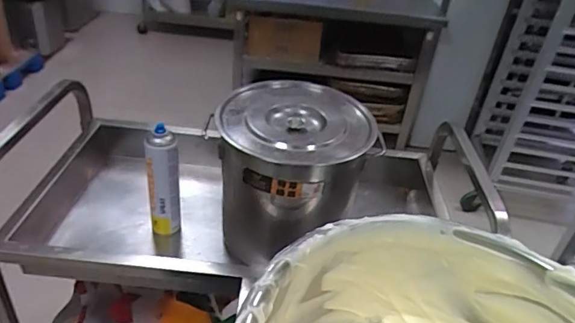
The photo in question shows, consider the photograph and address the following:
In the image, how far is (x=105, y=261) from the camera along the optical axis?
32.34 inches

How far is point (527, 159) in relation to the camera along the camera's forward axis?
246.9 cm

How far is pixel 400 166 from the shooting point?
1278 mm

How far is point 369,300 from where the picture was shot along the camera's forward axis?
0.572 meters

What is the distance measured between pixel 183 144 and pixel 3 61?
1.626m

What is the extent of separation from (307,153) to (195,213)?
374 mm

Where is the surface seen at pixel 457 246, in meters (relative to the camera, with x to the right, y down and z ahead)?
(0.189, 0.094, 0.517)

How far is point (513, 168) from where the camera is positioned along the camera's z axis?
235.8 centimetres

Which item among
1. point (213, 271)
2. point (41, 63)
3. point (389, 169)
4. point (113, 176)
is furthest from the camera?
point (41, 63)

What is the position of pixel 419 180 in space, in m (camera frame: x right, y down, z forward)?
(0.385, 0.055, 1.350)

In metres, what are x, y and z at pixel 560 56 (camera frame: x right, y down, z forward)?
(1.459, -0.558, 2.479)

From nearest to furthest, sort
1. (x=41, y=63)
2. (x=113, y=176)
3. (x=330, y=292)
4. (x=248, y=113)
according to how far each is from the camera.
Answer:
(x=330, y=292) < (x=248, y=113) < (x=113, y=176) < (x=41, y=63)

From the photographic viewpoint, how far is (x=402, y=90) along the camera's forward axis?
9.246 ft

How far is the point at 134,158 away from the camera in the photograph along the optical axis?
3.929 feet

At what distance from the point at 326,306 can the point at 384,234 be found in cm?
12.1

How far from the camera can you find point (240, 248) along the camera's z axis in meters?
1.064

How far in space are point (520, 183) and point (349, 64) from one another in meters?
1.081

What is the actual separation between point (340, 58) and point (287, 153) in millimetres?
1857

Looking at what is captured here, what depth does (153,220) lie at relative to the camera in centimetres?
100.6

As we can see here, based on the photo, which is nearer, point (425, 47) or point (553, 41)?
point (553, 41)

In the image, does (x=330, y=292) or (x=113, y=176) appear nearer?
(x=330, y=292)

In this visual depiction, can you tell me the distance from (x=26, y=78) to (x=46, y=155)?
55.67 inches

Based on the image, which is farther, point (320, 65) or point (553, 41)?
point (320, 65)
